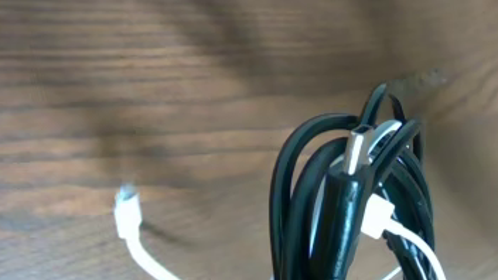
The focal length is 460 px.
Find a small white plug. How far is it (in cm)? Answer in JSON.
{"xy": [126, 210], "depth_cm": 26.5}
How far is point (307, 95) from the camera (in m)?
0.349
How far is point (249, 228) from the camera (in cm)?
31.4
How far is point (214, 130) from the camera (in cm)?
30.1
